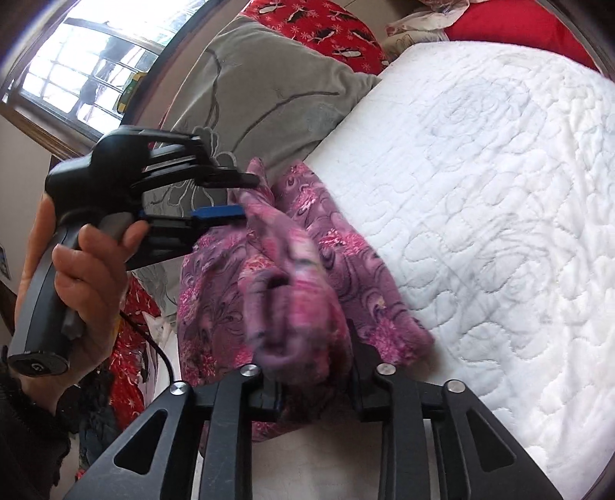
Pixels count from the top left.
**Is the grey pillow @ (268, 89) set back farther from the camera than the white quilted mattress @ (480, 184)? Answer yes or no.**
yes

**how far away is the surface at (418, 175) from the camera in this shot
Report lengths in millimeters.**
146 mm

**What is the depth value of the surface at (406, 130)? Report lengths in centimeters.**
18 cm

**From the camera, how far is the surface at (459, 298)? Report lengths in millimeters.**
95 mm

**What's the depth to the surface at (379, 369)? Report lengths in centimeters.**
8 cm

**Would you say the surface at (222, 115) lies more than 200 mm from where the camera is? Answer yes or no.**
yes

